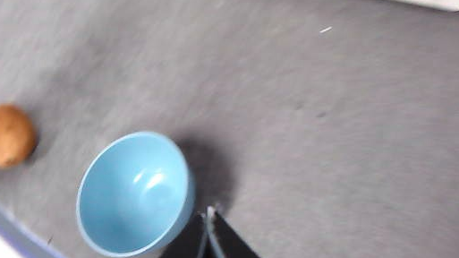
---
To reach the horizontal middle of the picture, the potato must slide right.
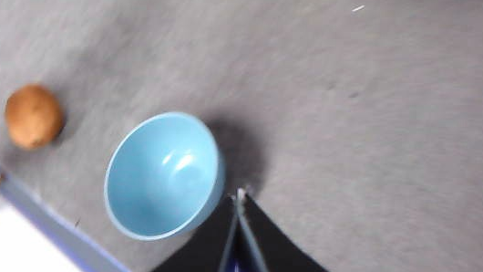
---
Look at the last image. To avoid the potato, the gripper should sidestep right.
